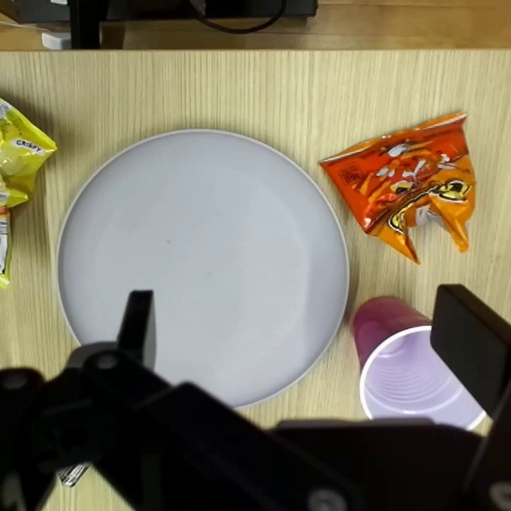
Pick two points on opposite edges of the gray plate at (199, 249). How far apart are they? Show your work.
Physical size ≈ 26.3 cm
Edges: (72, 200), (342, 316)
Size in the image = √((342 − 72)² + (316 − 200)²) = 294 px
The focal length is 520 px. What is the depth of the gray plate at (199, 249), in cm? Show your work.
Depth = focal length × physical size ÷ size in the image = 520 × 26.3 ÷ 294 = 46.5 cm
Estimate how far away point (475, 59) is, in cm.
42.3
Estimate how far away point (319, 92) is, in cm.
43.9
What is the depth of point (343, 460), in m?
0.085
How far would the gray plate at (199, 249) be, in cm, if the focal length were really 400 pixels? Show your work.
Depth = focal length × physical size ÷ size in the image = 400 × 26.3 ÷ 294 = 35.8 cm
